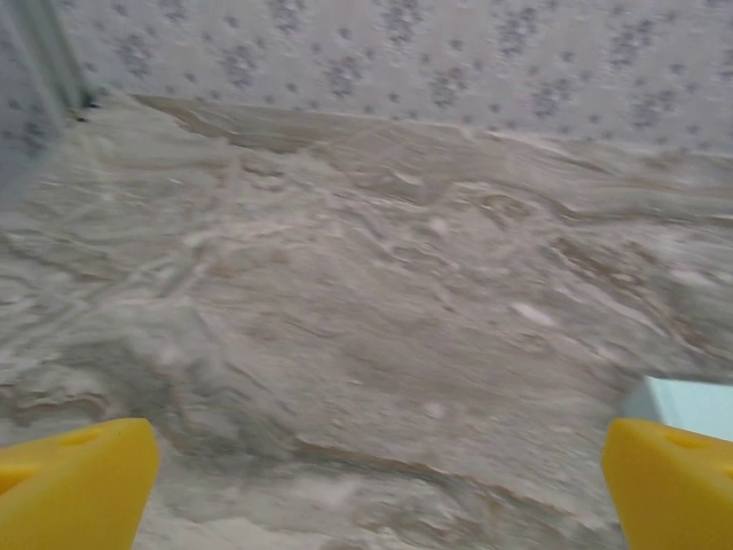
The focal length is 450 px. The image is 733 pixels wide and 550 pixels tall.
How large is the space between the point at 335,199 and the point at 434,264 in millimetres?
112

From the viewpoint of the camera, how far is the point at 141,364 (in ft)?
0.958

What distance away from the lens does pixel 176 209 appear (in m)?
0.388

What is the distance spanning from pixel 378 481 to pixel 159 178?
32.8 cm

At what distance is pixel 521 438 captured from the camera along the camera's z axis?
27.8cm

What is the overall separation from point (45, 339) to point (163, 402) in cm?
9.9

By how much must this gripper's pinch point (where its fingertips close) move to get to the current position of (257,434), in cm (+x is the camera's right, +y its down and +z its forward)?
(-7.0, 6.0, 17.5)

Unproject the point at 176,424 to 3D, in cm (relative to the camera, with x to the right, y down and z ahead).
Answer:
(-11.7, 8.9, 26.8)

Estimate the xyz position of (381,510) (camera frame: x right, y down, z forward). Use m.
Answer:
(0.005, 0.129, 0.246)

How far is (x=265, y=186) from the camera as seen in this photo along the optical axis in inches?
16.39

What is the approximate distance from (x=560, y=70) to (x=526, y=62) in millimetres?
38

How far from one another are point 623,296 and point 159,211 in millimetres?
394

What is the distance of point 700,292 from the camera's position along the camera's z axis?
36.9cm

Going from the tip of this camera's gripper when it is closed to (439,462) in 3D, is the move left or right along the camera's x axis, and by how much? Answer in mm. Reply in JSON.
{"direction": "right", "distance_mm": 38}

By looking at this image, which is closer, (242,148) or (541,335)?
(541,335)

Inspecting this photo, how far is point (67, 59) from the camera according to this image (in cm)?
48.6

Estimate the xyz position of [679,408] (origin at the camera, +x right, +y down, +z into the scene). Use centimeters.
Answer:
(17.6, 7.6, 25.4)

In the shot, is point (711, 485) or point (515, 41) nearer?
point (711, 485)

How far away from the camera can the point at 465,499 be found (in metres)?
0.253

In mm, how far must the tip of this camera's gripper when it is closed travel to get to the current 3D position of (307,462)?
186

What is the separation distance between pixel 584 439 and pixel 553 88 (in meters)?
0.376

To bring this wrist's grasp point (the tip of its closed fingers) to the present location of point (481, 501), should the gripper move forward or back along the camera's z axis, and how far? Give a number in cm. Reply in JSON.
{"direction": "forward", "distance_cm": 16.0}

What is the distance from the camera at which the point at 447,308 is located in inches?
13.37

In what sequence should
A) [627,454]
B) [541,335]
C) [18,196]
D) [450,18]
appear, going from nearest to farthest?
[627,454] < [541,335] < [18,196] < [450,18]

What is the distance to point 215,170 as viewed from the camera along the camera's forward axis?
426 millimetres

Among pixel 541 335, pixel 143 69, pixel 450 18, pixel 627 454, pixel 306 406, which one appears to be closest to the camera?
pixel 627 454
